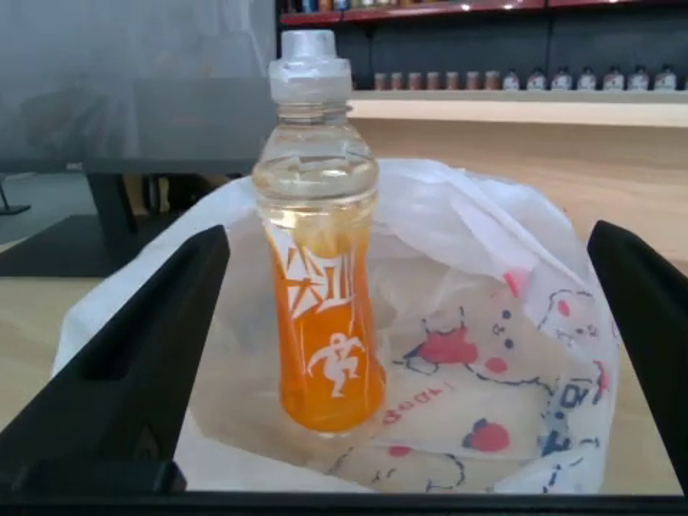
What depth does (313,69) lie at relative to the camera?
8.26 inches

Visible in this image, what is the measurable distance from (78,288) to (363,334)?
394 mm

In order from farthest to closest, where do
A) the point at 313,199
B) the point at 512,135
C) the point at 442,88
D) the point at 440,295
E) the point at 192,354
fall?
1. the point at 442,88
2. the point at 512,135
3. the point at 440,295
4. the point at 313,199
5. the point at 192,354

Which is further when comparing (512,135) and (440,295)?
(512,135)

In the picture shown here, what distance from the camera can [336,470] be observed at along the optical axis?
26.8cm

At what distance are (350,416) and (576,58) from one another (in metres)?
1.628

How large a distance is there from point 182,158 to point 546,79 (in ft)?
4.599

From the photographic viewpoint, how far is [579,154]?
0.466 m

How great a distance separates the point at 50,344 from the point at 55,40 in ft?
1.072

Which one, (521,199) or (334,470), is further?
(521,199)

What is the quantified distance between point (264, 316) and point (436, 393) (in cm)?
13.1

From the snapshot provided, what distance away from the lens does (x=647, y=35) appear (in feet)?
4.553

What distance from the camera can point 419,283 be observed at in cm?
38.6

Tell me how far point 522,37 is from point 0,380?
5.451 feet

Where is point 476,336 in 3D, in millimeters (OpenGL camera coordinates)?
(101, -60, -352)

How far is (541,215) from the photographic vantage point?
1.037ft

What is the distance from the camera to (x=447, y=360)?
34.6cm

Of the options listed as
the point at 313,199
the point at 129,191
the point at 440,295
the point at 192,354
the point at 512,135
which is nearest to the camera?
the point at 192,354

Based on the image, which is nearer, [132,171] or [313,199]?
[313,199]

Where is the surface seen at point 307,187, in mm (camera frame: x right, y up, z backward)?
(-17, 33, -218)

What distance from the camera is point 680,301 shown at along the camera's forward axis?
8.8cm

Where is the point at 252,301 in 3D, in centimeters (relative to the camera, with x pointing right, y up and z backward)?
(-6.1, -2.9, -32.1)

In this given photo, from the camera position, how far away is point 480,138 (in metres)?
0.506
